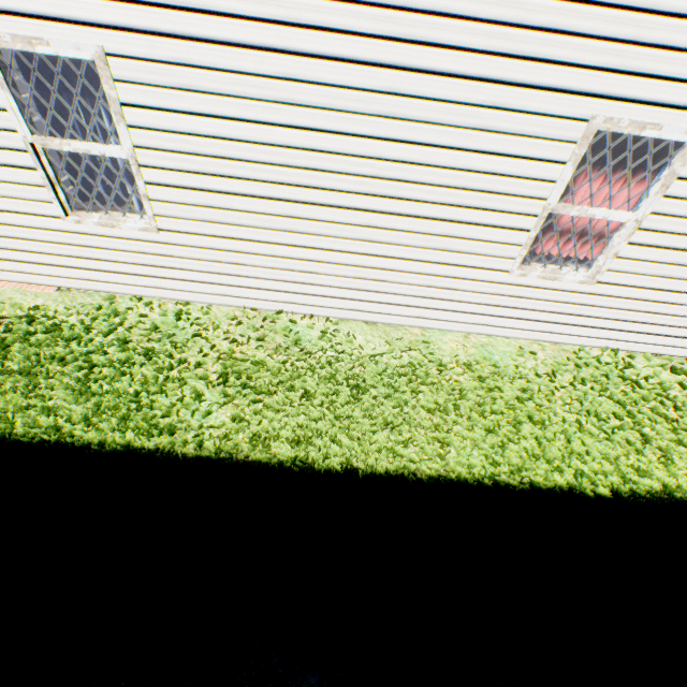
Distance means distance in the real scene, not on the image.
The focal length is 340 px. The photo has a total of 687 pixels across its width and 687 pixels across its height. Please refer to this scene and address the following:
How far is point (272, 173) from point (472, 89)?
1862 millimetres

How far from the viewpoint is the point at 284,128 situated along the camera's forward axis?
3039 mm

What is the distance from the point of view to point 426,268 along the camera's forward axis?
13.1 ft

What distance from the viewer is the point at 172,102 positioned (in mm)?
2945

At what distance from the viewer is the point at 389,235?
3715 millimetres

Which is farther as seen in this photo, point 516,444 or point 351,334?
point 351,334

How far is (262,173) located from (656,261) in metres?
4.30

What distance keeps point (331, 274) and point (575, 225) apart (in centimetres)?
285

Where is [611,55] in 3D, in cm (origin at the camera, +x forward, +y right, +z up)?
(258, 201, 217)

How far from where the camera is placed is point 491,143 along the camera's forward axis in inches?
120

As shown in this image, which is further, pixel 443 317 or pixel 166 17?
pixel 443 317

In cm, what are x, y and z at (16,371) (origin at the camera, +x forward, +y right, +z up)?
(333, -317, -28)

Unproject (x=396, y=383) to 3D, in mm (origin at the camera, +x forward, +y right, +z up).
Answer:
(3881, 600, -455)

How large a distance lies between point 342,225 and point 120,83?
222cm

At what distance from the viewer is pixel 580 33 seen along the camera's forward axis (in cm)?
251

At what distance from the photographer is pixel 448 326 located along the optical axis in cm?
461

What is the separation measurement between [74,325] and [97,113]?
226cm

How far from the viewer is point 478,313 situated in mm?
4422

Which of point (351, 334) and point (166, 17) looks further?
point (351, 334)

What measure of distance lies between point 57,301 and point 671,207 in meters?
6.90

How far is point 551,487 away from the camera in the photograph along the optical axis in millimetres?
3168
